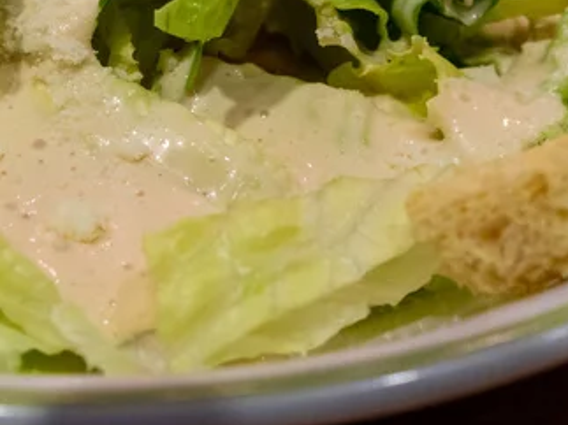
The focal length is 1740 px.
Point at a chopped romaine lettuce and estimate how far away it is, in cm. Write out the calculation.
Location: (285, 273)
Edges: (159, 311), (408, 230)
Apparent size = sqrt((408 - 159)^2 + (311 - 230)^2) = 262 px
Physical size ≈ 3.6 cm
Distance = focal length * physical size / apparent size = 1740 * 3.6 / 262 = 23.9 cm
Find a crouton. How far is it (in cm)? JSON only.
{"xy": [544, 211], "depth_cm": 23.0}
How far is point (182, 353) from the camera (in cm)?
23.0
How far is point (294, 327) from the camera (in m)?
0.233
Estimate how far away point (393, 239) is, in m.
0.239
